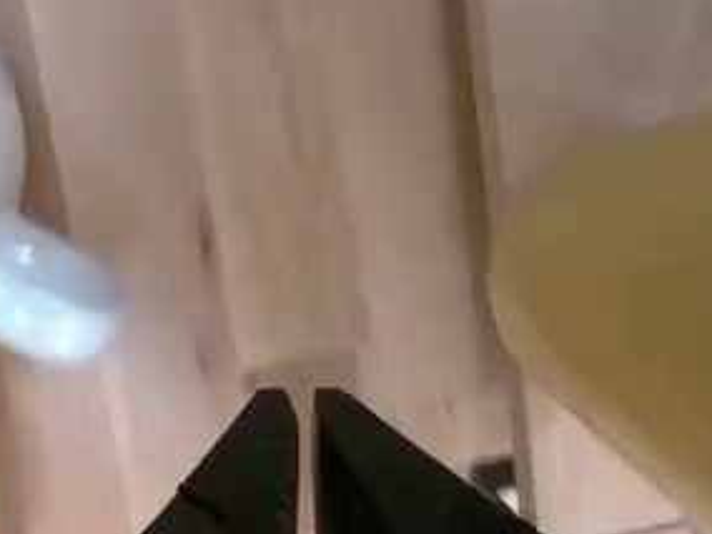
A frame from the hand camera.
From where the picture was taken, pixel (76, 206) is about 0.240 metres away.
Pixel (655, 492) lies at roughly 0.252 metres from the camera.
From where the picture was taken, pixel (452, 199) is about 0.270 metres away.
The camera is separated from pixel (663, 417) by 0.144 metres.
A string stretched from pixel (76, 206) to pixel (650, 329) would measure 0.166 metres.
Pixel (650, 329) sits 0.147 metres from the camera.
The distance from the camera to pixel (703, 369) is 0.133 metres.
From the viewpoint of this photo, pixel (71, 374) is 0.246 metres away.
